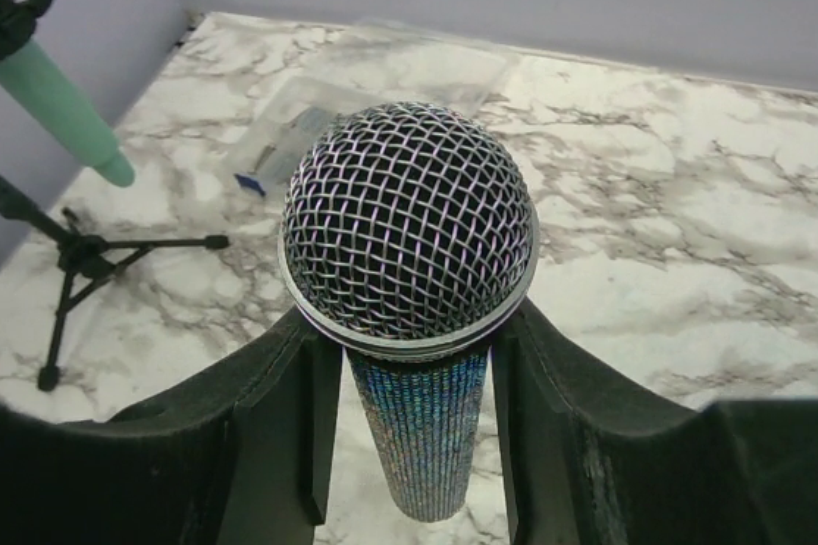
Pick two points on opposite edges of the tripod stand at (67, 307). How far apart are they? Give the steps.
Actual span: about 14.0 cm
Endpoints: (44, 389), (89, 234)
Apparent span = sqrt((89 - 44)^2 + (389 - 234)^2) = 161 px
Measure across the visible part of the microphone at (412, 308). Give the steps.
Actual span: about 3.9 cm
Endpoints: (282, 269), (489, 331)
Apparent span = sqrt((489 - 282)^2 + (331 - 269)^2) = 216 px
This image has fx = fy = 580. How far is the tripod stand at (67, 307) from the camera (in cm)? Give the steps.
Distance = focal length * actual span / apparent span = 580 * 14.0 / 161 = 50.4 cm
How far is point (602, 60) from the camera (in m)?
0.623
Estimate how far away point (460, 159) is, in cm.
10.0
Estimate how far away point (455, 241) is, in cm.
9.5
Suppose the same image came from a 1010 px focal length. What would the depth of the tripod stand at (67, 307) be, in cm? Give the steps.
Distance = focal length * actual span / apparent span = 1010 * 14.0 / 161 = 87.8 cm
